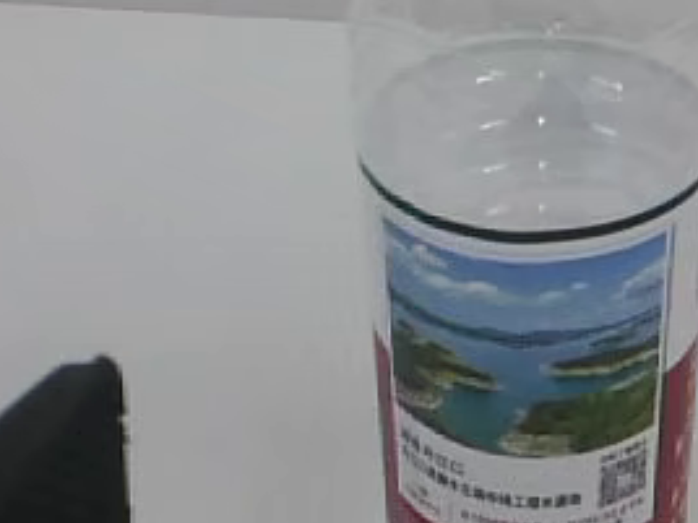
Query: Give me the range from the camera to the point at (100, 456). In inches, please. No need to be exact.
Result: Seen from the camera, the point at (100, 456) lies at a depth of 4 inches.
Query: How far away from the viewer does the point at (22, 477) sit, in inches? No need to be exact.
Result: The point at (22, 477) lies at roughly 4 inches from the camera.
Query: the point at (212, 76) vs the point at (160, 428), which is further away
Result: Of the point at (212, 76) and the point at (160, 428), the more distant from the viewpoint is the point at (212, 76).
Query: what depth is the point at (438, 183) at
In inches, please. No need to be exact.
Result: The image puts the point at (438, 183) at a depth of 8 inches.
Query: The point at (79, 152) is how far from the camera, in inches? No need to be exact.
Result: The distance from the camera to the point at (79, 152) is 18 inches.
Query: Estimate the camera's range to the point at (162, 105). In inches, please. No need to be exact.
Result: The range from the camera to the point at (162, 105) is 19 inches.
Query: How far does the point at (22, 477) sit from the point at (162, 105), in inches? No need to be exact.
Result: Measured in 3D, the distance from the point at (162, 105) to the point at (22, 477) is 16 inches.
